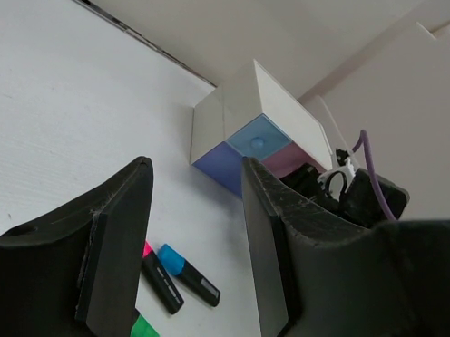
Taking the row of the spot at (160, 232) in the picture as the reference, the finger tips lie above it.
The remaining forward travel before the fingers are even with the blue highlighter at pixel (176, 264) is 5.7 centimetres.
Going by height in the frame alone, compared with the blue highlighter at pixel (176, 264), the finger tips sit higher.
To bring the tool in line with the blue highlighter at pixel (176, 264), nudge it left.
